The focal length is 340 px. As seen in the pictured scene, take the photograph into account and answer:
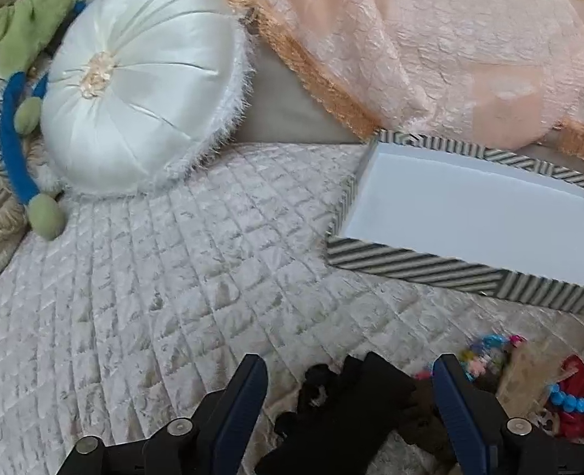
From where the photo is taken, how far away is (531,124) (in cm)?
36.0

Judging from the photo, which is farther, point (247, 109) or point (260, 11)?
point (247, 109)

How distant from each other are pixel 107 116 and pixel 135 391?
0.36 m

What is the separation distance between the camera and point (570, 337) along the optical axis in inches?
7.95

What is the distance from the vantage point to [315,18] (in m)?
0.41

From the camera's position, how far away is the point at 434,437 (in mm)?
151

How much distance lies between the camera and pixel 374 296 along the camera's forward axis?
269mm

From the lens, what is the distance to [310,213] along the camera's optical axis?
0.37 m

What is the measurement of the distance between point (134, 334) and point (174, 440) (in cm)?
23.2

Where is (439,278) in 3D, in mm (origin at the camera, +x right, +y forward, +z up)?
(121, 257, -32)

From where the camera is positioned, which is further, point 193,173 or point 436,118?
point 193,173

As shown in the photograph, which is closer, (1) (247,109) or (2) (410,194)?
(2) (410,194)

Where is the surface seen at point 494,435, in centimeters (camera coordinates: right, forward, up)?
(4.8, 6.0, -4.8)

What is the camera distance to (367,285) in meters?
0.28

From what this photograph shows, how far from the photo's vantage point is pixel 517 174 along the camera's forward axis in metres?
0.36

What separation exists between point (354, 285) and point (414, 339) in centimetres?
7.1

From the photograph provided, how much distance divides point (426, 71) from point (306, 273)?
13.22 inches

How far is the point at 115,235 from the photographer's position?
0.39m

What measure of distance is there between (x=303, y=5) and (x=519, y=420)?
0.51 metres

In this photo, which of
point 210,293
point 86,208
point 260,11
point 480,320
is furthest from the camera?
point 86,208

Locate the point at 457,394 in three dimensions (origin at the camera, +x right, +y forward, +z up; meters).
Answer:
(0.046, 0.080, -0.044)

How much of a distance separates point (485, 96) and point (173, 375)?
1.567ft

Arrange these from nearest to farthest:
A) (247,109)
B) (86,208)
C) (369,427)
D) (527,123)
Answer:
(369,427), (527,123), (86,208), (247,109)
